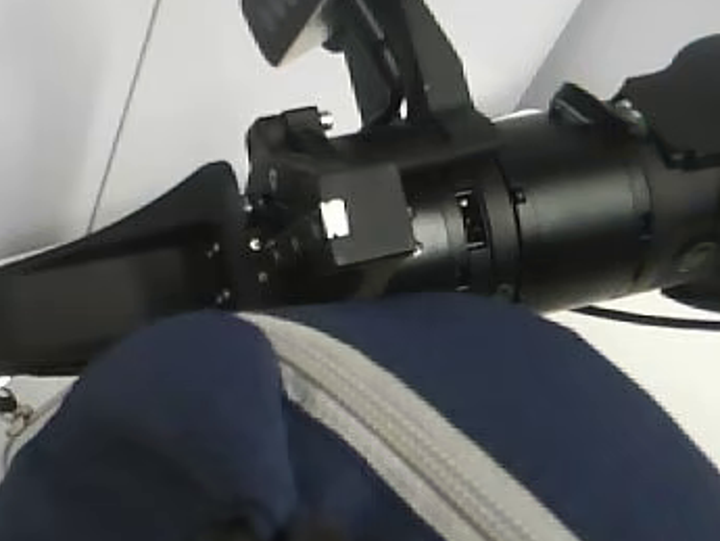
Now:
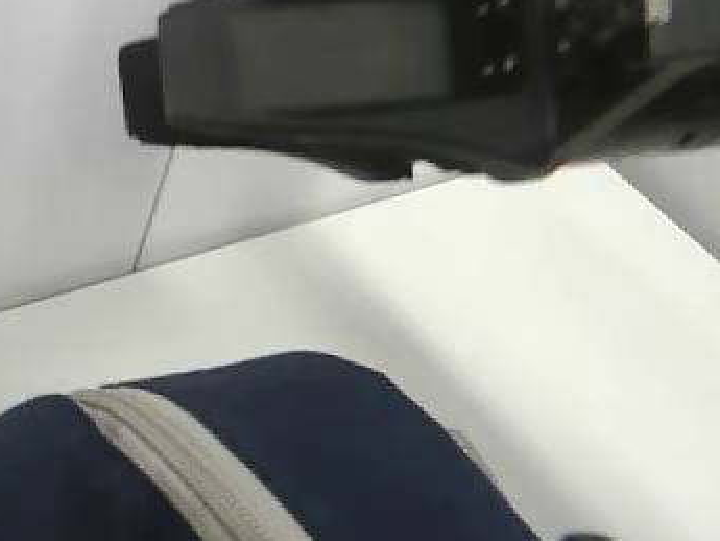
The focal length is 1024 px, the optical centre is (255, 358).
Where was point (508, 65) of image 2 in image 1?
moved
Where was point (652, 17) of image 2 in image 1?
moved
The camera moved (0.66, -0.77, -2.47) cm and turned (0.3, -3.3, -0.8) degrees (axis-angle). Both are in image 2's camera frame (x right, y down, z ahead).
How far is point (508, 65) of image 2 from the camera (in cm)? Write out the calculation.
Match in image 1: it moved, so can't triangulate
Depth by eye ≈ 20.6 cm
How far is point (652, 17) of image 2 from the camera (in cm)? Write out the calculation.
Match in image 1: it moved, so can't triangulate
Depth by eye ≈ 20.6 cm
